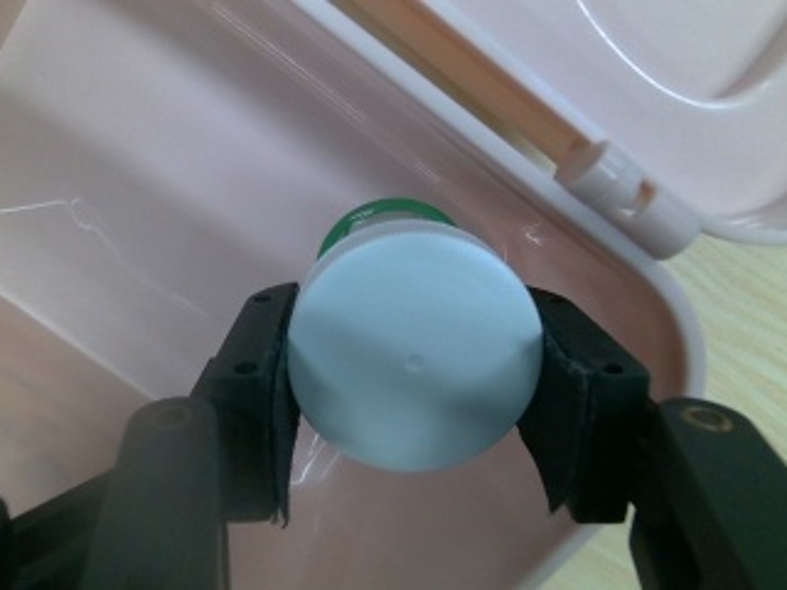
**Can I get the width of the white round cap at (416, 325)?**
about 4.0cm

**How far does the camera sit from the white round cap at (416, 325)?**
about 8.3cm

